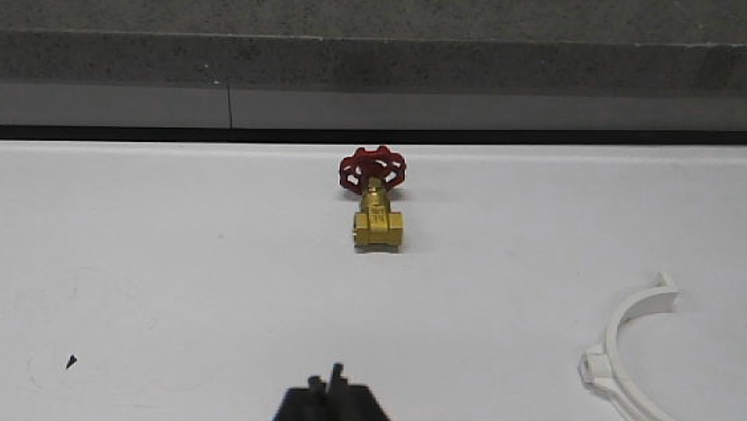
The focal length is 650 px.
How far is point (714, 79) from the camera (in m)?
0.518
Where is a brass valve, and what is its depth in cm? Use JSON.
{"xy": [370, 173], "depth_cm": 49.2}
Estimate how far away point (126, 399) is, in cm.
38.3
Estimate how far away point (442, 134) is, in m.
0.566
